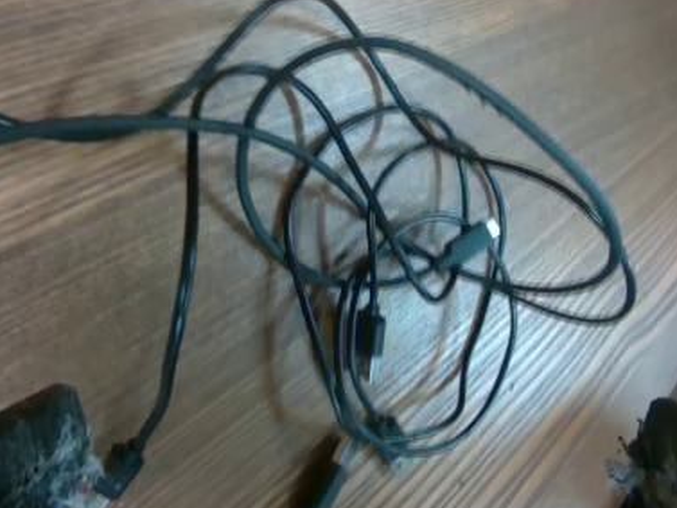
Is the small black plug at (124, 458) still farther away than 9 centimeters along the line the tool tip is pointing? True or false?
False
left or right of the jaws: the small black plug at (124, 458)
Left
In camera terms, does the TCP go up or down to point at the small black plug at (124, 458)?
Down
